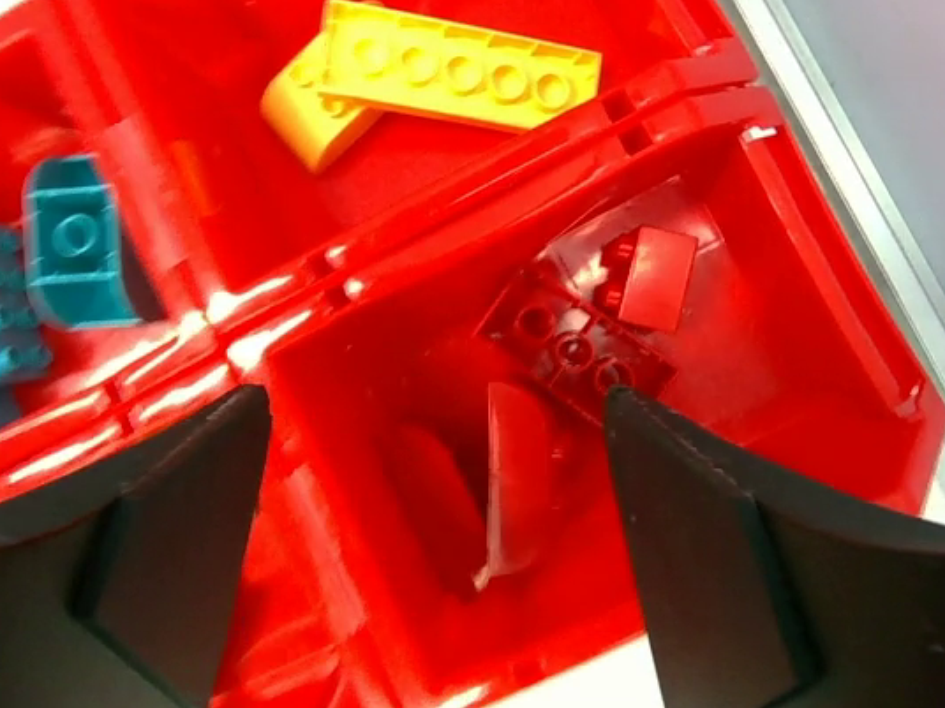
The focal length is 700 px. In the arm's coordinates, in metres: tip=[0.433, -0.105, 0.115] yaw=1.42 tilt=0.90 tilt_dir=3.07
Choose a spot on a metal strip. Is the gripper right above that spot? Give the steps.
Metal strip: at (810, 95)
Going straight down, the gripper lands at: (469, 372)
Offset right in the picture ≈ 0.129 m
Offset up in the picture ≈ 0.103 m
Picture right, in the arm's axes = (cos(yaw), sin(yaw)) = (cos(1.42), sin(1.42)) = (0.150, 0.989)
Picture up, in the arm's axes = (-sin(yaw), cos(yaw)) = (-0.989, 0.150)
Move = offset right × picture right + offset up × picture up = 0.129 × (0.150, 0.989) + 0.103 × (-0.989, 0.150) = (-0.083, 0.143) m
Goal = tip + move = (0.433, -0.105) + (-0.083, 0.143) = (0.350, 0.038) m
Length of the move = √((-0.083)² + 0.143²) = 0.165 m
Lined up (within 0.02 m)? 0.165 ≥ 0.02, so no
